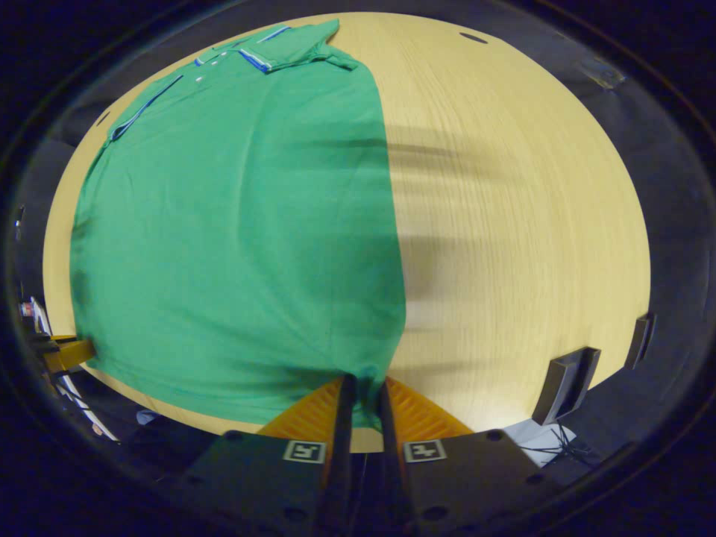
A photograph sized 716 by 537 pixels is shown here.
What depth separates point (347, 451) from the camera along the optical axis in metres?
0.06

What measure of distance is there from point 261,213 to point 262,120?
0.09 meters

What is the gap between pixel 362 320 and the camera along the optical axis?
0.13 meters

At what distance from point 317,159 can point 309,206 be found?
36 mm

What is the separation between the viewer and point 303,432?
7.3cm

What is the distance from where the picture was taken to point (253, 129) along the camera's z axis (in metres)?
0.13

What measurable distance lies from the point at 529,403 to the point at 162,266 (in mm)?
307

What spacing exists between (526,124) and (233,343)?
1.018 feet

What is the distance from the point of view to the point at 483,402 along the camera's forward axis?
0.13 metres

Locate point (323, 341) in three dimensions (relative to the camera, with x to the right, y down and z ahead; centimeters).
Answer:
(-2.0, 4.6, 12.8)

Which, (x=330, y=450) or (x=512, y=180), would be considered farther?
(x=512, y=180)

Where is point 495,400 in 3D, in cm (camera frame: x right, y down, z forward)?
(10.1, 10.9, 12.9)

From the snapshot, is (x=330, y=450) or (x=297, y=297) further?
(x=297, y=297)

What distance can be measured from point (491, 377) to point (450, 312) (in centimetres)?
6.7

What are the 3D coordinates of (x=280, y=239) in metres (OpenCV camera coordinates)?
(-0.043, -0.018, 0.129)

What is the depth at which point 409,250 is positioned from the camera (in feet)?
0.43

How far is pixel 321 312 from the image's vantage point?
0.13 m

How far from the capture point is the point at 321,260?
5.12 inches

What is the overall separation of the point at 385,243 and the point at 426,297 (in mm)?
42

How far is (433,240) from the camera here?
0.433 feet

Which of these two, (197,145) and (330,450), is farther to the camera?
(197,145)
